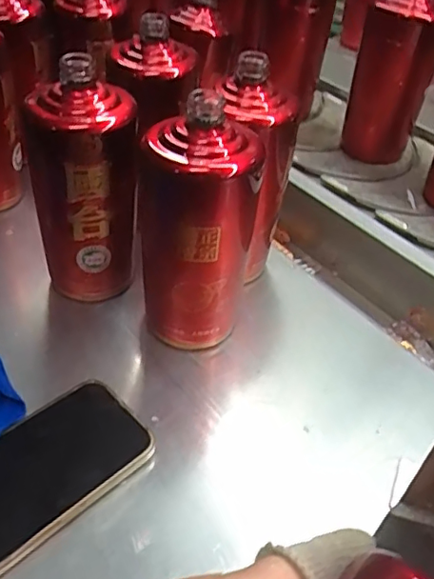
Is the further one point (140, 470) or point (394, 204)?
point (394, 204)

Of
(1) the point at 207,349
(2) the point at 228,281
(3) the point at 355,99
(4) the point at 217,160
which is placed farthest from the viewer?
(3) the point at 355,99

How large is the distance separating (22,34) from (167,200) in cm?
28.2

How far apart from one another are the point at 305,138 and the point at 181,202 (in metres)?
0.315

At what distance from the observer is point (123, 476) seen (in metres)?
0.357

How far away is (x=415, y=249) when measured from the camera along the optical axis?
0.513m

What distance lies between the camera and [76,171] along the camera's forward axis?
0.381 metres

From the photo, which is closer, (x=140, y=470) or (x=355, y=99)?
(x=140, y=470)

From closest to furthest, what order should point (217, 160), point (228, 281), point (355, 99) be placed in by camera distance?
point (217, 160)
point (228, 281)
point (355, 99)

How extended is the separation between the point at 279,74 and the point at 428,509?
50.7 cm

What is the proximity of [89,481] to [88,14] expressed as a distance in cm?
44.8

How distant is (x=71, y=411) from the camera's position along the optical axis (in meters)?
0.384

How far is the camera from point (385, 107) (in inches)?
22.91

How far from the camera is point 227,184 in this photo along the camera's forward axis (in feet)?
1.149

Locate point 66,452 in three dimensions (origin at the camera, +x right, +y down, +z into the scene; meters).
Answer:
(-0.098, 0.106, 0.360)

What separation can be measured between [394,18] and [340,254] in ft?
0.759

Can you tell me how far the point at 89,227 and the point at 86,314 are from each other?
9.5 cm

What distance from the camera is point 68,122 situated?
376 mm

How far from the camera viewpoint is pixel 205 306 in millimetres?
412

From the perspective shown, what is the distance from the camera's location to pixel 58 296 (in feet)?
1.614

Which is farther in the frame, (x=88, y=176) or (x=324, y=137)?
(x=324, y=137)

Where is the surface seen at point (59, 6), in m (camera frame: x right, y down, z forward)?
(-0.159, -0.285, 0.540)

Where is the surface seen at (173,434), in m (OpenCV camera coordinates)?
(-0.031, 0.103, 0.395)
